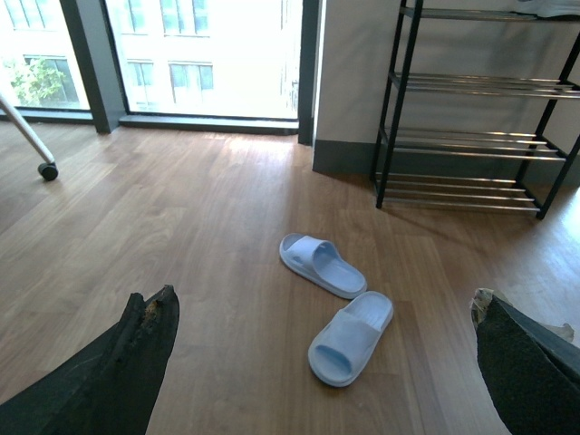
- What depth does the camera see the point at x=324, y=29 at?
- 1.04 meters
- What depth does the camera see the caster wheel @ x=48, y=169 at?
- 1.21 meters
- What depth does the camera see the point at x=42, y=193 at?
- 1.14 meters
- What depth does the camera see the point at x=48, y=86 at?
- 1.72 meters
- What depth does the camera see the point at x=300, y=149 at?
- 1.47 meters
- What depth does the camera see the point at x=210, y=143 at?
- 1.50 meters
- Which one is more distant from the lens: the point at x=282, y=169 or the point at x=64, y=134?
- The point at x=64, y=134
